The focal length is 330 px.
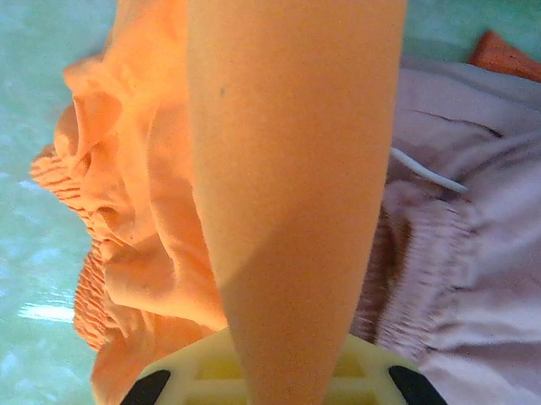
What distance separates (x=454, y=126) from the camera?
21.8 centimetres

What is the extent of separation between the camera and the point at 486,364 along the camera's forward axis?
204 millimetres

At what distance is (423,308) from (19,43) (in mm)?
324

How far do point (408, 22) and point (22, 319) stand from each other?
0.38 metres

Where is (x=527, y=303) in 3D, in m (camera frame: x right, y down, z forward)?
(0.145, 0.057, 0.186)

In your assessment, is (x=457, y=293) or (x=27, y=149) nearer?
(x=457, y=293)

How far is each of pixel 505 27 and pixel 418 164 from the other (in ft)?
0.54

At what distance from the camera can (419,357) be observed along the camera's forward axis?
0.699ft

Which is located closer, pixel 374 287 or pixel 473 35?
pixel 374 287

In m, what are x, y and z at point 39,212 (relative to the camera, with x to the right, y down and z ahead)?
(-0.177, 0.007, 0.247)

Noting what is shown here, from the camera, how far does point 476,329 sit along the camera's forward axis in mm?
200

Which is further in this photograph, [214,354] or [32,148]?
[32,148]

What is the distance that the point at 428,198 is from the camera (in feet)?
0.65

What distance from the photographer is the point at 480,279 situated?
192mm

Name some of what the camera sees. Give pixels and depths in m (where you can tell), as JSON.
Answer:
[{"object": "white drawstring", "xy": [426, 174], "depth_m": 0.202}, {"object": "garment", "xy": [127, 227]}]

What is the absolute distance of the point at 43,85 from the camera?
23.6cm

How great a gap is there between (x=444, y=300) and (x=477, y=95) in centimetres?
13.7

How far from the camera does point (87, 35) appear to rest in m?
0.23
